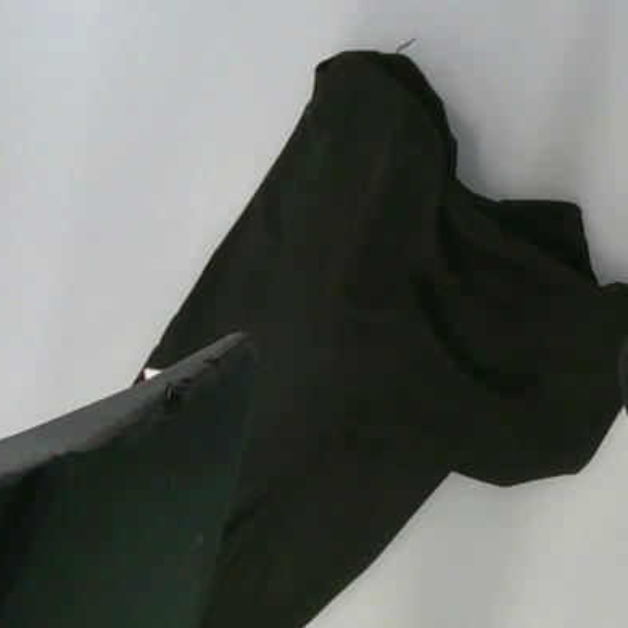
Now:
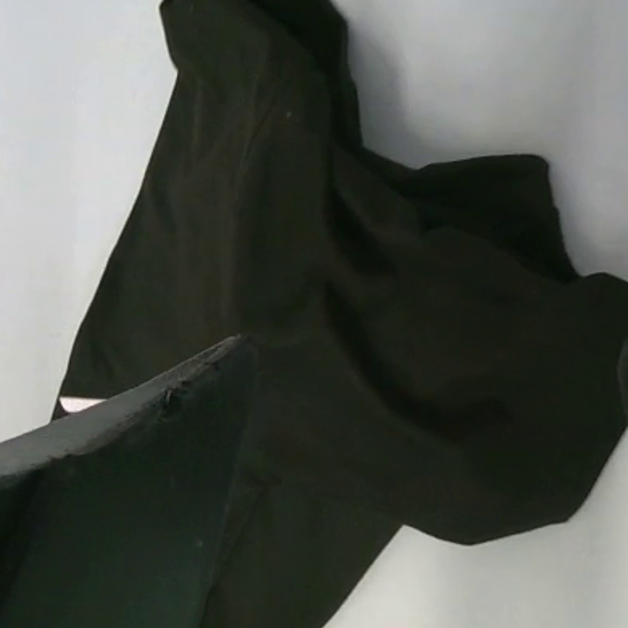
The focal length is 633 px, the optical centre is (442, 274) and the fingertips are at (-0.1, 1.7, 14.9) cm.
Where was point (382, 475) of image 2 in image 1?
[442, 429]
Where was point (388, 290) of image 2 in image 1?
[468, 283]
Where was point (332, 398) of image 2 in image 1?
[411, 365]
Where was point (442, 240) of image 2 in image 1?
[517, 249]
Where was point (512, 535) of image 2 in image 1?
[538, 480]
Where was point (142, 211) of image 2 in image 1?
[247, 222]
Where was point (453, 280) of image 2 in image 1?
[517, 279]
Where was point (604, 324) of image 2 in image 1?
[621, 318]
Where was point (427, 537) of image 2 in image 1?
[471, 480]
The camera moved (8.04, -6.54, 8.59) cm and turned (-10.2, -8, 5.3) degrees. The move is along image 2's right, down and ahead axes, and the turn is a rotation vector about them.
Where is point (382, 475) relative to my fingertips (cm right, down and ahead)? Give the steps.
In image 1: (442, 429)
Lens distortion: small
With the camera's turn undone = (442, 429) rotated by (10.2, 8, -5.3) degrees = (539, 310)
Disparity in y = 310 − 475 = -165 px
Pixels from centre = 310 − 274 = 36 px
Depth = (focal length × move down − pixels from centre × move ahead) ÷ disparity = (633 × (-6.54) − 36 × 8.59) ÷ (-165) = (-4139.82 − 309.24) ÷ (-165) = -4449.06 ÷ (-165) = 27.0 cm
Right of the camera = (x − centre x) × depth ÷ focal length = (382 − 442) × 27.0 ÷ 633 = -2.6 cm
Down from the camera = (y − centre y) × depth ÷ focal length = (475 − 274) × 27.0 ÷ 633 = 8.6 cm
Offset = (right, down, depth) − fingertips = (-2.6, 8.6, 27.0) − (-0.1, 1.7, 14.9) = (-2.5, 6.9, 12.1) cm
Between the fingers? no
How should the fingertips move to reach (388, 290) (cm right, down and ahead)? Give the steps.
In image 1: (468, 283)
Lens distortion: small
With the camera's turn undone = (468, 283) rotated by (10.2, 8, -5.3) degrees = (554, 162)
Disparity in x = 554 − 388 = 166 px
Pixels from centre = 554 − 442 = 112 px
Depth = (focal length × move right − pixels from centre × move ahead) ÷ disparity = (633 × 8.04 − 112 × 8.59) ÷ 166 = (5089.32 − 962.08) ÷ 166 = 4127.24 ÷ 166 = 24.9 cm
Right of the camera = (x − centre x) × depth ÷ focal length = (388 − 442) × 24.9 ÷ 633 = -2.1 cm
Down from the camera = (y − centre y) × depth ÷ focal length = (290 − 274) × 24.9 ÷ 633 = 0.6 cm
Offset = (right, down, depth) − fingertips = (-2.1, 0.6, 24.9) − (-0.1, 1.7, 14.9) = (-2.0, -1.1, 10.0) cm
Between the fingers? no
